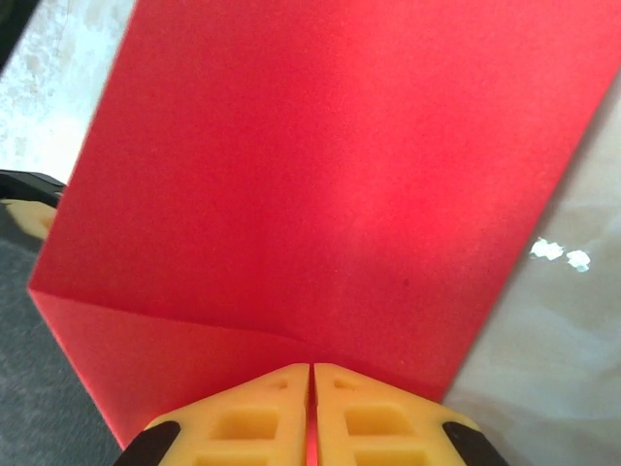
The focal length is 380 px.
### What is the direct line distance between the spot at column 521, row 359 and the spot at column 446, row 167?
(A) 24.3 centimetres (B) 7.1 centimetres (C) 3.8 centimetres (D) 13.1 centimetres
C

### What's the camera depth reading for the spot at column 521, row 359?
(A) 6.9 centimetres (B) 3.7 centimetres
A

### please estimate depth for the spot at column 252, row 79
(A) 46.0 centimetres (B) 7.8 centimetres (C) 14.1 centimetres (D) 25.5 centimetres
B

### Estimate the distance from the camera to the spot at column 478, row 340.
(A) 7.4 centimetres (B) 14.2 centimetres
A

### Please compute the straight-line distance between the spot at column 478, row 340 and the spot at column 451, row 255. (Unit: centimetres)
1.7 centimetres

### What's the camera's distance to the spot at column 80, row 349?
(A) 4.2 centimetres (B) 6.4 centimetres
B

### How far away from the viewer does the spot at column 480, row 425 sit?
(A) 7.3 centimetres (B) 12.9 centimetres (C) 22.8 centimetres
A

